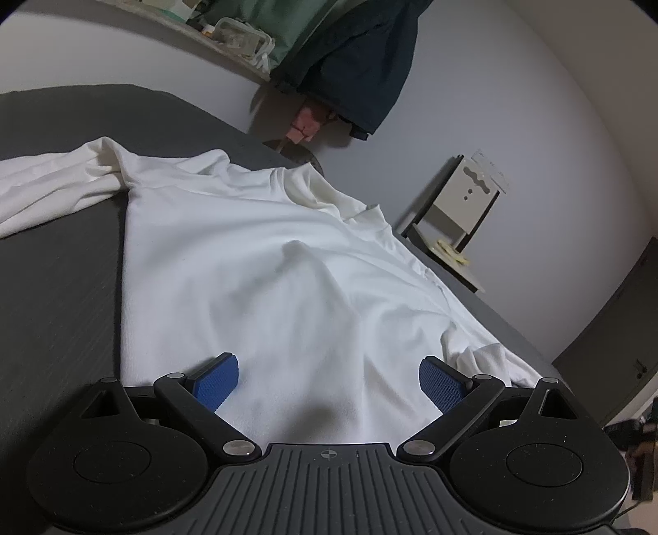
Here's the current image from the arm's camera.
> What's the 3D distance point <282, 495> to point <128, 194> in centimetres?
~20.0 cm
> What's the depth of point <250, 264> in this frame in centimetres?
~20.8 cm
> Which is closer: point <236, 118>, point <476, 505>?
Point <476, 505>
> If you measured straight from point <236, 118> to point <250, 264> with a ruler, what would you get in centimetres?
~121.6 cm
> From the camera, how far is point <374, 156> in centimetres?
~160.0 cm
> For point <128, 194> and point <282, 495>, which is farther from the camera?
Point <128, 194>
> Can you tell how far point <569, 352> is from the camera in centimetres?
~231.4 cm
